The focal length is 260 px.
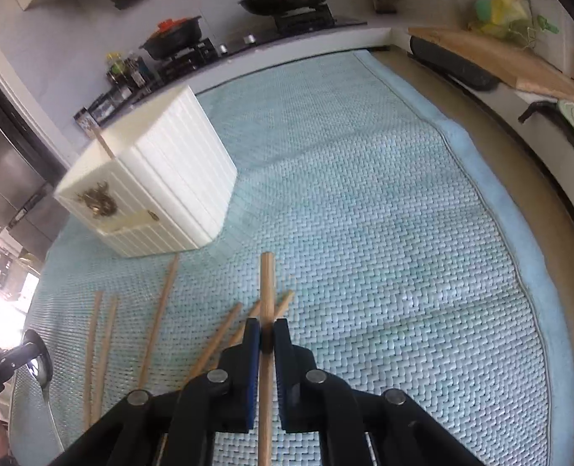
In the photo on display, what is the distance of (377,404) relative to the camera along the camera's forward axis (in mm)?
63

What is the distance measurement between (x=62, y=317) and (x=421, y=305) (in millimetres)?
432

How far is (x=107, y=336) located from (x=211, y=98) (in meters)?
0.54

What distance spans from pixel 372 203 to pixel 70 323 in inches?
15.46

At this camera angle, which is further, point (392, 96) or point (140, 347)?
point (392, 96)

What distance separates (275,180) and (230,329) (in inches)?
6.31

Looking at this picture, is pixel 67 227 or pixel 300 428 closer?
pixel 300 428

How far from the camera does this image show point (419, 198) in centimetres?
20.7

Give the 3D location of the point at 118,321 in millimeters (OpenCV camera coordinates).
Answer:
(-177, 90, 217)

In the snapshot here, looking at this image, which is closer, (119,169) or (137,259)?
(119,169)

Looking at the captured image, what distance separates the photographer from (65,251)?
357 mm

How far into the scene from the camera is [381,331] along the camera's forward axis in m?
0.15

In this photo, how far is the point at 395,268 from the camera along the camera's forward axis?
17.5cm

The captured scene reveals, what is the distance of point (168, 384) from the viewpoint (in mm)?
162

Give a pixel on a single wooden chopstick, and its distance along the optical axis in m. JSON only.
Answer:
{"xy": [267, 286], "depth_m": 0.125}

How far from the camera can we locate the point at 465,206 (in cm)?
18.8

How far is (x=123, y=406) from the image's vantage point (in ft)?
0.16

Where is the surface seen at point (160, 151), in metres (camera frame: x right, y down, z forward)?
(-0.091, -0.062, 0.166)
